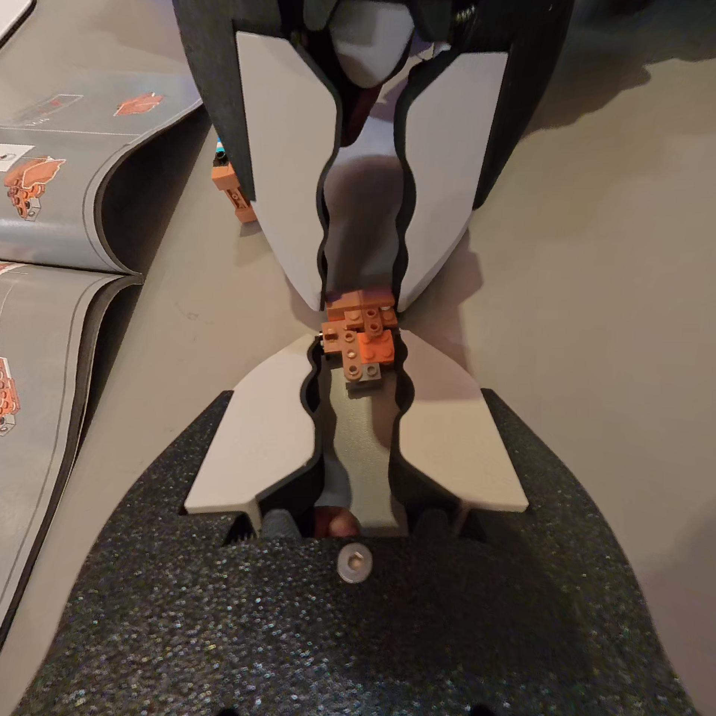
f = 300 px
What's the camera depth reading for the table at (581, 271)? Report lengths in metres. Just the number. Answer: 0.153
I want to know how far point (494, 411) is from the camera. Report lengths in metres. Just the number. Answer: 0.085
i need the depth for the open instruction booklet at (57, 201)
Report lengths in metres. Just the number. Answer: 0.146
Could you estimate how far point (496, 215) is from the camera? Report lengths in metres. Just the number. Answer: 0.166
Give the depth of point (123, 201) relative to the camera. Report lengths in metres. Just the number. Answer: 0.193
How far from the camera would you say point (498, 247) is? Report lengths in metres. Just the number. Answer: 0.161
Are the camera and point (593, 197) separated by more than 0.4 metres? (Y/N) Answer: N
